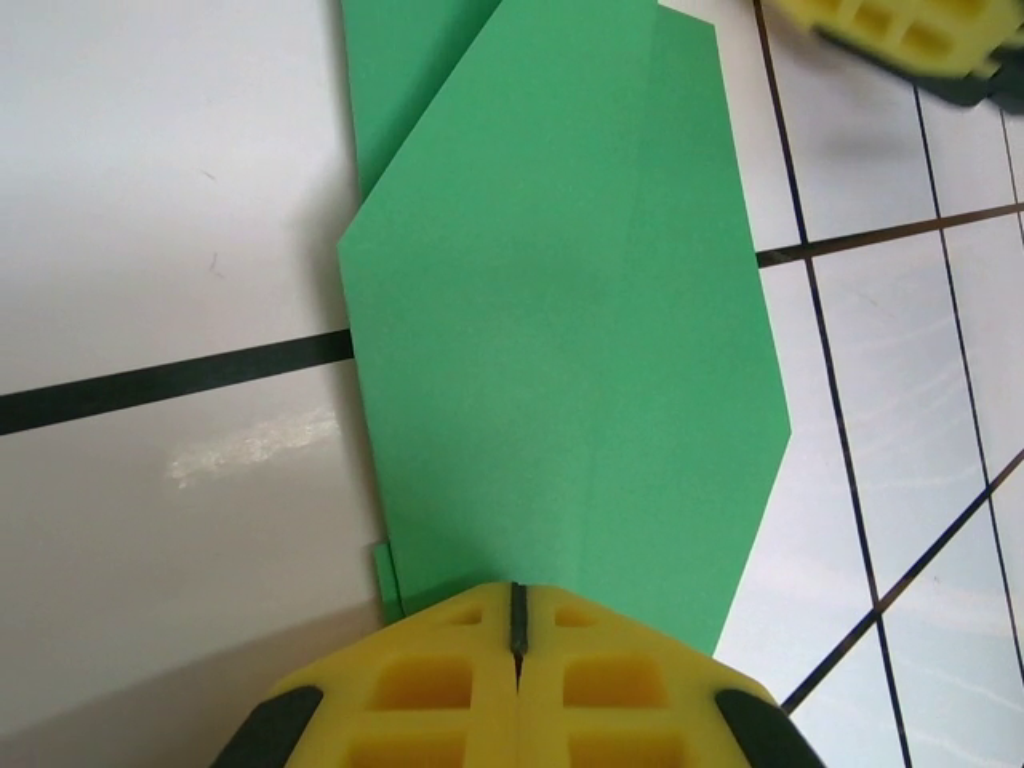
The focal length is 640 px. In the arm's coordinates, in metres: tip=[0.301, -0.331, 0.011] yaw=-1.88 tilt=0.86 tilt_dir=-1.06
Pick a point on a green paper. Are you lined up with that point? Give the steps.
Green paper: at (564, 336)
Spot straight below the gripper: (496, 611)
Gap right in the image ≈ 0.009 m
Gap up in the image ≈ 0.044 m
Image right, in the arm's axes = (cos(yaw), sin(yaw)) = (cos(-1.88), sin(-1.88)) = (-0.304, -0.953)
Image up, in the arm's axes = (-sin(yaw), cos(yaw)) = (0.953, -0.304)
Move = gap right × image right + gap up × image up = 0.009 × (-0.304, -0.953) + 0.044 × (0.953, -0.304) = (0.039, -0.022) m
Target = tip + move = (0.301, -0.331) + (0.039, -0.022) = (0.340, -0.353) m
Length of the move = √(0.039² + (-0.022)²) = 0.045 m
Lined up (within 0.02 m)? 0.045 ≥ 0.02, so no
